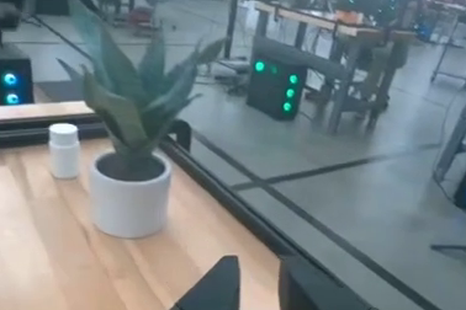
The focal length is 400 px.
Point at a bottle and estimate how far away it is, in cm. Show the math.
Pixel: (63, 132)
Edges: (64, 123), (64, 178)
Span in pixels = 178 - 123 = 55 px
Physical span ~ 7.7 cm
Depth = focal length * physical span / span in pixels = 400 * 7.7 / 55 = 56.0 cm
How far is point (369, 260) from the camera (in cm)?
204.1
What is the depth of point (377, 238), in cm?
223.2
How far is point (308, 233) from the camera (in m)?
2.174
